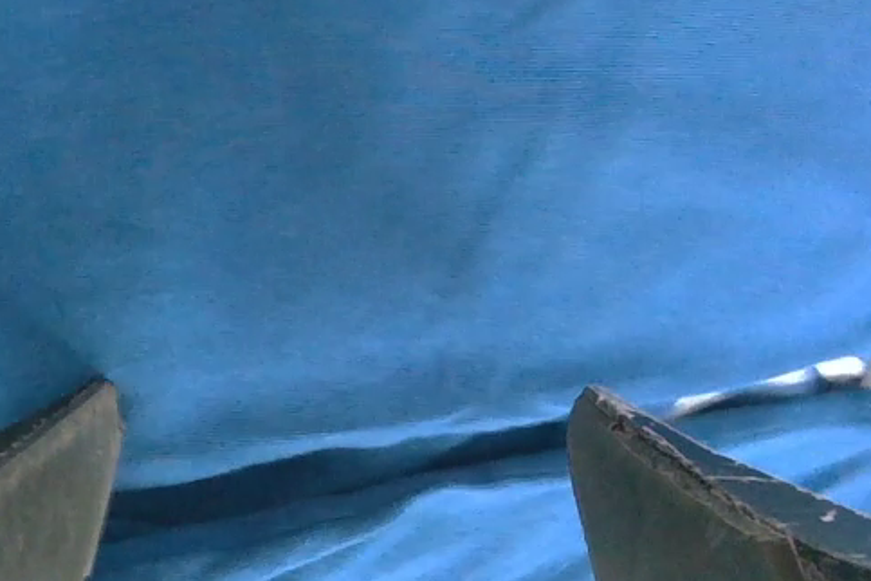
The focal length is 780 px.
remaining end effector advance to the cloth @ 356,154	1.1 inches
